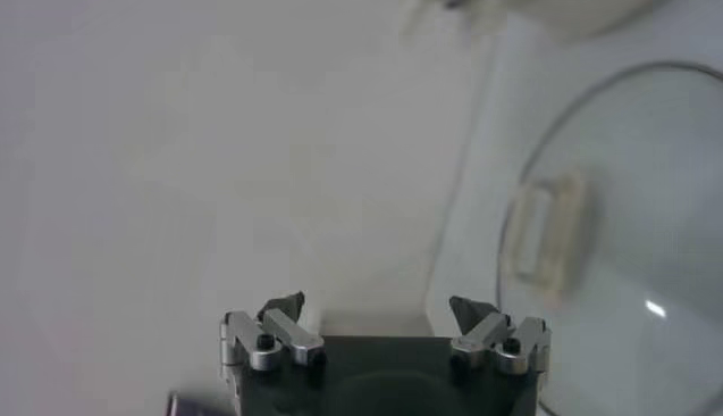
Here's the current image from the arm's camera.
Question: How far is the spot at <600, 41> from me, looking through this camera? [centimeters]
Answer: 35.3 cm

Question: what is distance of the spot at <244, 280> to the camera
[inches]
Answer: 28.1 in

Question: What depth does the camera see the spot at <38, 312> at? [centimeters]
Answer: 71.9 cm

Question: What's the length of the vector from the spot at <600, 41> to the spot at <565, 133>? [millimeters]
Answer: 89 mm

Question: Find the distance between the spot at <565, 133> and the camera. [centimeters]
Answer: 38.0 cm

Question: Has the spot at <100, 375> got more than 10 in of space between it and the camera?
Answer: yes

